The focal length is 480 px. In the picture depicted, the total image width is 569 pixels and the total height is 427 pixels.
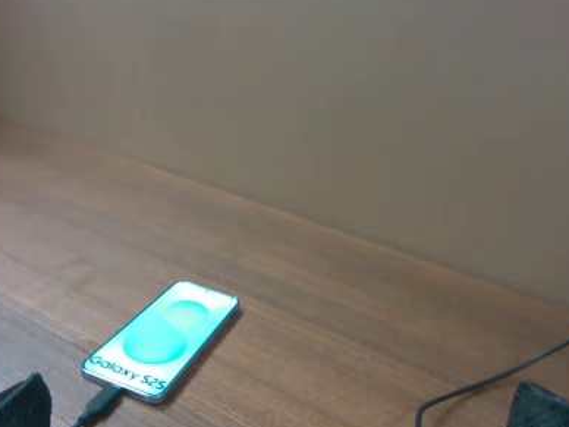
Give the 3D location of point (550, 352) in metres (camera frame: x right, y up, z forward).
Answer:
(0.265, -0.139, 0.469)

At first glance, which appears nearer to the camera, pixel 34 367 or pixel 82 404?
pixel 82 404

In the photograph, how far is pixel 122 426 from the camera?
308mm

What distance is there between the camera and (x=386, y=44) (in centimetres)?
56.8

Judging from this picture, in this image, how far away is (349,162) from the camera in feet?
2.065

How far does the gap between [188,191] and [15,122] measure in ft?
1.403

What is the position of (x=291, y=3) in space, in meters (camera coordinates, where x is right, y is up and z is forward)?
(0.008, 0.262, 0.604)

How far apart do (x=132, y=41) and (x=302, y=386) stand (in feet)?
1.932

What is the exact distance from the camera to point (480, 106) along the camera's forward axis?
541mm

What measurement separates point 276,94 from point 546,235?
37.7 centimetres

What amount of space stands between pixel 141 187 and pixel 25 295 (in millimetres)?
298

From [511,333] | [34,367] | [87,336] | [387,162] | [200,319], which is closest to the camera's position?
[34,367]

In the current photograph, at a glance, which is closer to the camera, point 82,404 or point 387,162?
point 82,404

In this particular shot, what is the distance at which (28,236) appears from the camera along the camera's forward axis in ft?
1.682

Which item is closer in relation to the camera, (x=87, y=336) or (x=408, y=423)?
(x=408, y=423)

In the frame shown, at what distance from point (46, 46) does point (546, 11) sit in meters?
0.750

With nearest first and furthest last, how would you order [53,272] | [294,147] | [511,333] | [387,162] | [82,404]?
1. [82,404]
2. [53,272]
3. [511,333]
4. [387,162]
5. [294,147]

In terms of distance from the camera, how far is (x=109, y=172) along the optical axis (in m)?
0.728

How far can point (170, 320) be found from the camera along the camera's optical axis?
41.3cm

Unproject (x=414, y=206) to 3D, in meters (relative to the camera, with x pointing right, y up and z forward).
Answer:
(0.165, 0.009, 0.609)

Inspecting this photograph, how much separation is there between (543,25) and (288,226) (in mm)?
369

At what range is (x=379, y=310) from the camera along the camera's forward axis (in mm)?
491

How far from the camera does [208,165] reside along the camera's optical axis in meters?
0.734
